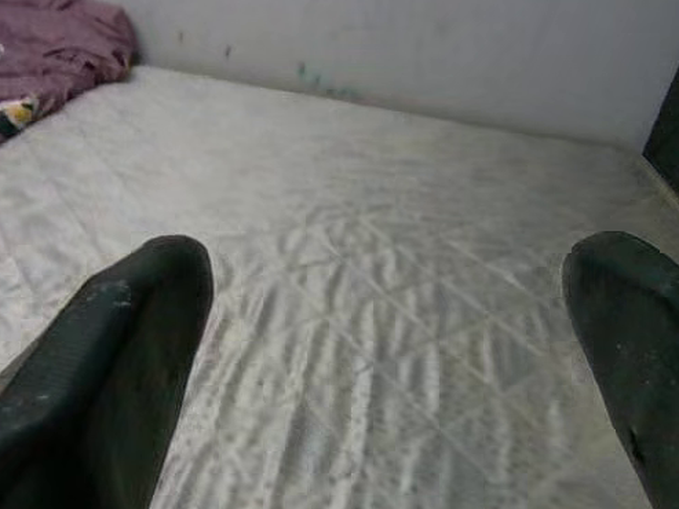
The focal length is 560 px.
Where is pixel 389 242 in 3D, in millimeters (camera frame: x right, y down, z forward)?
(73, -18, 835)

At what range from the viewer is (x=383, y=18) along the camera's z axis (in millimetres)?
1229

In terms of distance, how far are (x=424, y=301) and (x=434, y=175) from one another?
1.254ft

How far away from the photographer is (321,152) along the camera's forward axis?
106.3cm

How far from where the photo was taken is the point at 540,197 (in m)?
1.02

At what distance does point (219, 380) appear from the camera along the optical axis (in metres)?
0.58

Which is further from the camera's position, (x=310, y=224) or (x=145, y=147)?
(x=145, y=147)

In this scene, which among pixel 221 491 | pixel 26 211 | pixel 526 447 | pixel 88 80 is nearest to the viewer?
pixel 221 491

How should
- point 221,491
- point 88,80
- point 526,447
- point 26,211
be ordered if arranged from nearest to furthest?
1. point 221,491
2. point 526,447
3. point 26,211
4. point 88,80

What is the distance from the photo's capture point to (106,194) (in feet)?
2.80

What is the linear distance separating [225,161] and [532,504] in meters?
0.72

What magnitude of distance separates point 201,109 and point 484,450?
35.37 inches

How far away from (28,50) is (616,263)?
1357 mm

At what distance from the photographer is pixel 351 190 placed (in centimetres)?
95.3

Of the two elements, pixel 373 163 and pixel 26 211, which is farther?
pixel 373 163

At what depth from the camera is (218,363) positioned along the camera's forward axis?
0.60 metres

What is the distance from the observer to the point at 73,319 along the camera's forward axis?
69 mm

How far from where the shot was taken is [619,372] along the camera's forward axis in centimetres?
8.3

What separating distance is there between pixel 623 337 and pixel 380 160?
1004 millimetres

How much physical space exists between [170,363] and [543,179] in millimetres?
1099

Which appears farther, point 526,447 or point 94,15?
point 94,15

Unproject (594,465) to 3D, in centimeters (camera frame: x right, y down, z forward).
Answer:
(25.3, 21.0, 55.7)

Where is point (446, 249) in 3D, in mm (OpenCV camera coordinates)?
(161, -8, 840)
